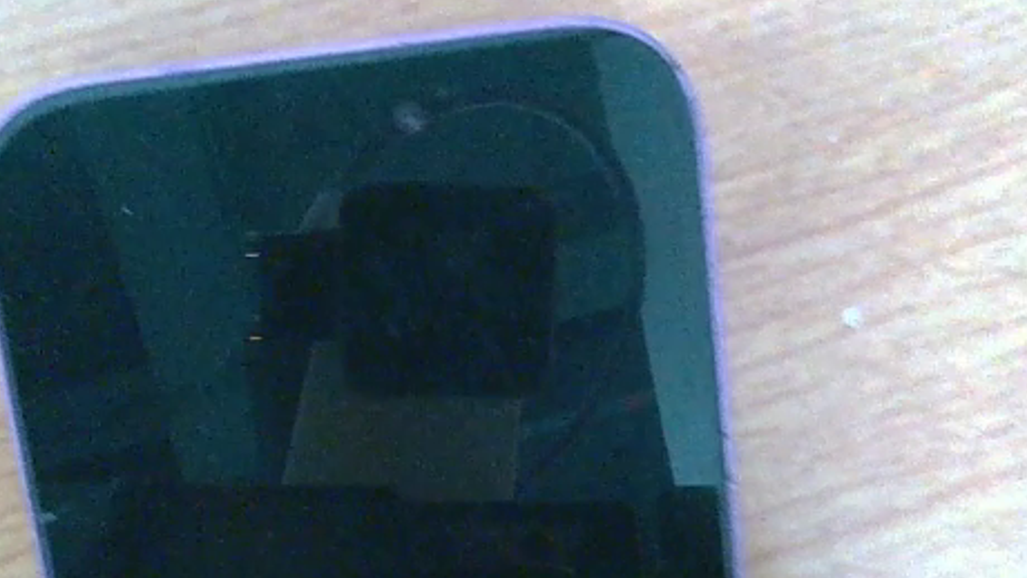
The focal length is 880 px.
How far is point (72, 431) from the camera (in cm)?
9.0
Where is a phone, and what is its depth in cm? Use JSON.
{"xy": [353, 318], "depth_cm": 9.1}
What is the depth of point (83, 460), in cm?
9.1
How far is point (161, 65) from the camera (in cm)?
9.1
